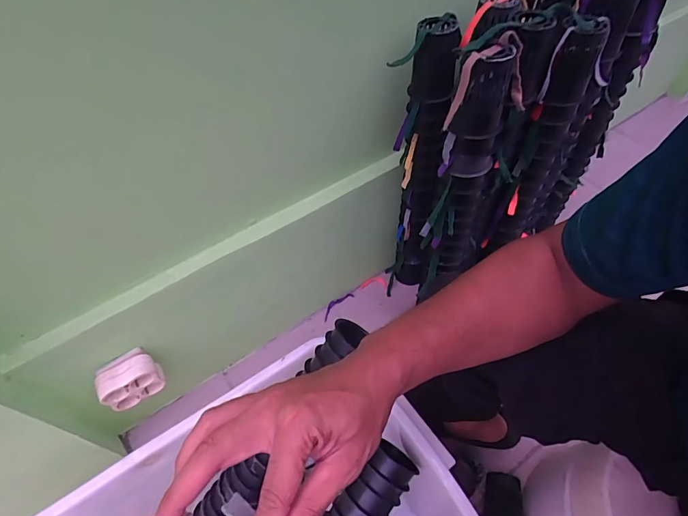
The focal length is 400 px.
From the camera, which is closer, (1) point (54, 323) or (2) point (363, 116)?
(1) point (54, 323)

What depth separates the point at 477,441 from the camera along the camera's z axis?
764 mm

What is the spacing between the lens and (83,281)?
628 millimetres

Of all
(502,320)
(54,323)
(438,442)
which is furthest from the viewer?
(54,323)

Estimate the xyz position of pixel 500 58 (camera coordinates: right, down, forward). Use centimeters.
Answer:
(19.2, -24.5, 48.8)

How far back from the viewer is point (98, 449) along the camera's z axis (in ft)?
2.352

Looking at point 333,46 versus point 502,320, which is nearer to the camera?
point 502,320

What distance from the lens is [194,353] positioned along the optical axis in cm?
84.0

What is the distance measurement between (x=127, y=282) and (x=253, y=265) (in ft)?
0.708

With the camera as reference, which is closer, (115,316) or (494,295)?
(494,295)

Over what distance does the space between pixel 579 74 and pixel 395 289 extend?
0.615m

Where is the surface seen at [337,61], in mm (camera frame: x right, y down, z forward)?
(-10, -308, 619)

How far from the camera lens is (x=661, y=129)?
55.35 inches

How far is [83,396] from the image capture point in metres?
0.699

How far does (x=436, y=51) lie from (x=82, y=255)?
627 mm

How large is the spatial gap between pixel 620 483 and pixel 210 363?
2.472ft

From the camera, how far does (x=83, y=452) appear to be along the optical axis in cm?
68.9

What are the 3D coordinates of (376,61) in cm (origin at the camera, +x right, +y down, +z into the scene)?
(5.5, -33.8, 68.1)

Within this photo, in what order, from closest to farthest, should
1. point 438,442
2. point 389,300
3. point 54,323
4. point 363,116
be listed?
point 438,442
point 54,323
point 363,116
point 389,300

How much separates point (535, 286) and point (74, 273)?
0.650 meters

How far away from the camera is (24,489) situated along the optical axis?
63.7 centimetres

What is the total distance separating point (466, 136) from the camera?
55.0 cm

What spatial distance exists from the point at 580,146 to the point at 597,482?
2.045 feet
